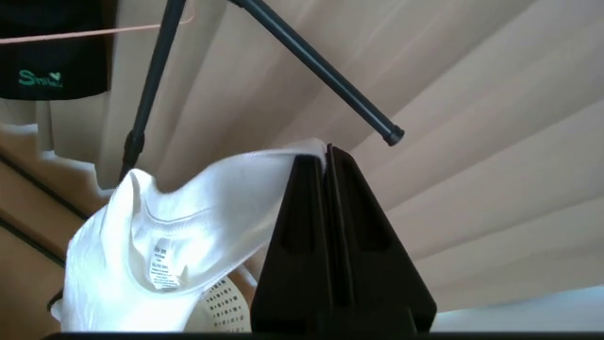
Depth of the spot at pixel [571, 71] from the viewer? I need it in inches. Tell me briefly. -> Roughly 18.9 in.
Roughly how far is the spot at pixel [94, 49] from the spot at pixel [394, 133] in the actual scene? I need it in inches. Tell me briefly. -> Around 27.9 in, point to point.
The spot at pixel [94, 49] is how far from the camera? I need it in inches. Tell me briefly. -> Depth: 27.4 in.
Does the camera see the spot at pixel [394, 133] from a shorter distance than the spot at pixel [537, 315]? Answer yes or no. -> yes
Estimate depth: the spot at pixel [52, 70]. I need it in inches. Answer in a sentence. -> The camera is 27.1 in from the spot at pixel [52, 70].
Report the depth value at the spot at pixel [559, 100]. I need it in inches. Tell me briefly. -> Somewhere near 20.1 in.
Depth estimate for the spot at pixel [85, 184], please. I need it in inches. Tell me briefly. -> 48.8 in.
